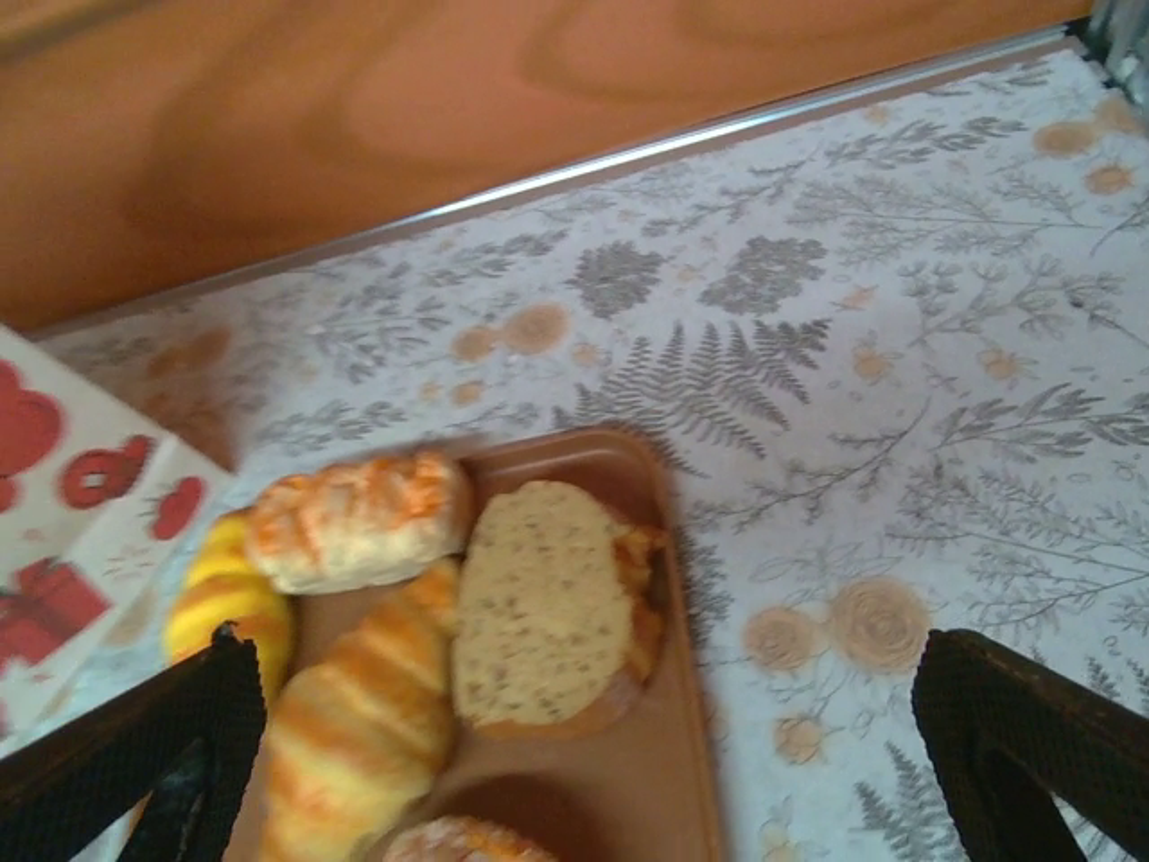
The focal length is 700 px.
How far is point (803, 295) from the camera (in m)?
0.382
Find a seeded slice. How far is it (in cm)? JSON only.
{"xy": [541, 600], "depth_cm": 30.1}
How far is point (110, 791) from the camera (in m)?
0.067
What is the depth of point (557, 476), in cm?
36.1
